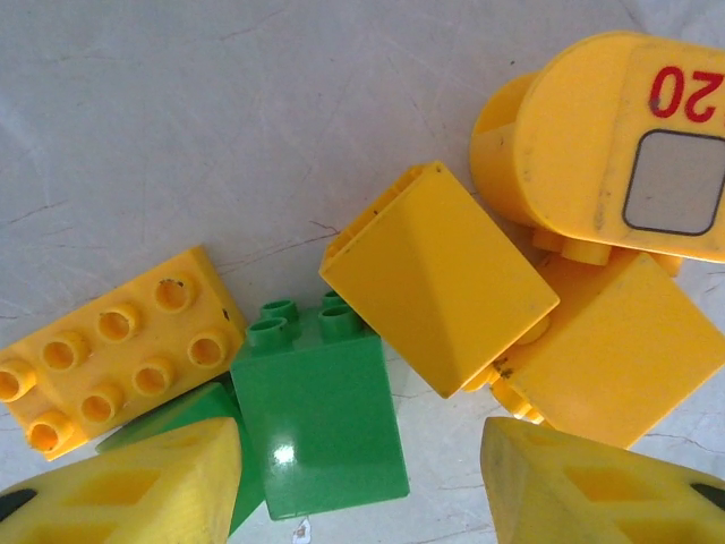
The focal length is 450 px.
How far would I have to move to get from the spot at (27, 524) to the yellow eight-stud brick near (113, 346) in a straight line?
5.9 cm
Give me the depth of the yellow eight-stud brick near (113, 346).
11.0 cm
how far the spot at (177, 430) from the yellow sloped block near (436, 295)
5.6 cm
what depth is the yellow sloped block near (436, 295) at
8.8 cm
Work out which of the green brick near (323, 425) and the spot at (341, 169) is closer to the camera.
the green brick near (323, 425)
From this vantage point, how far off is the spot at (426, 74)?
10.9 cm
